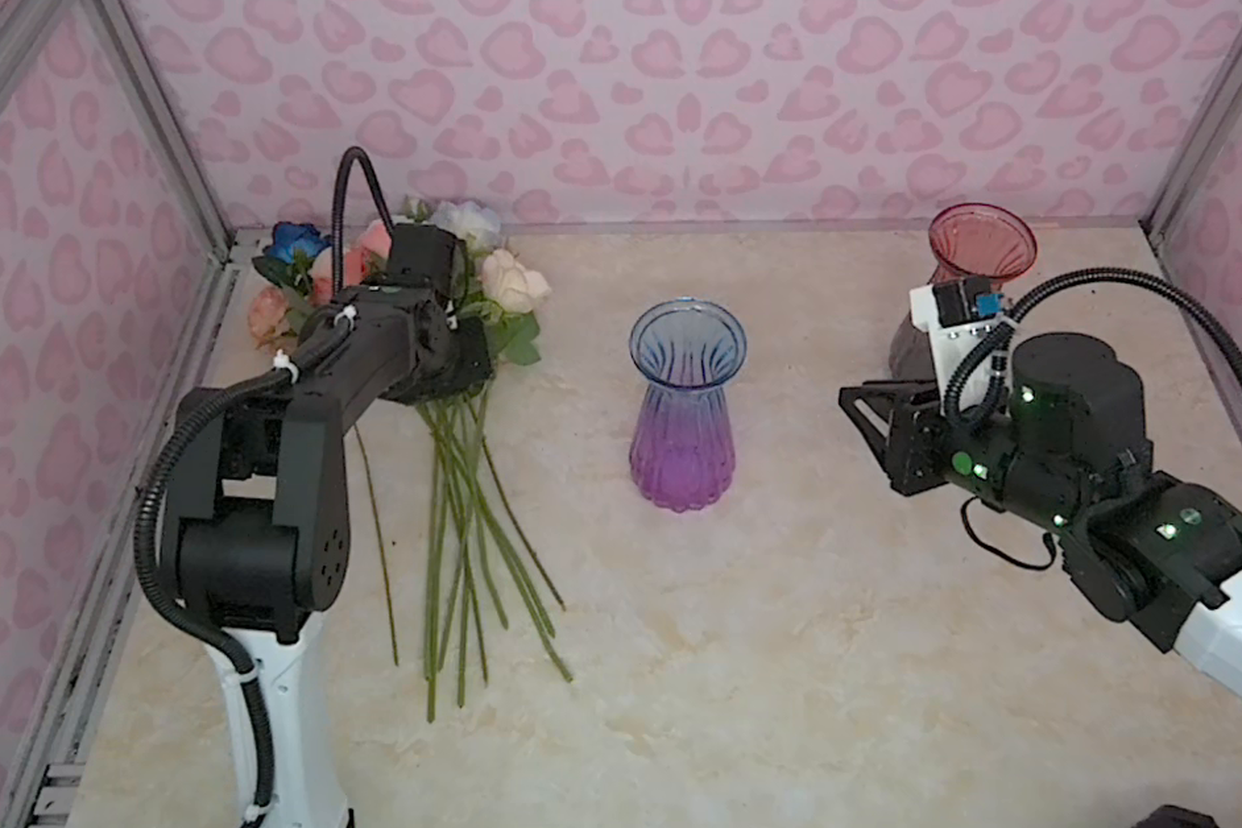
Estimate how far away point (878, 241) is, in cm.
122.6
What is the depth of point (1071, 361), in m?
0.571
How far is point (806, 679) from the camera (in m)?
0.881
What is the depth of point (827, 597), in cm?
92.6
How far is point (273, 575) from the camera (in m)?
0.557
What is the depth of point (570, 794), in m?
0.821
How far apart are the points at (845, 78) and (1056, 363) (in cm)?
61.3
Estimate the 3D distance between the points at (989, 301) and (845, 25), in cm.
51.3
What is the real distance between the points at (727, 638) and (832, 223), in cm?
56.9
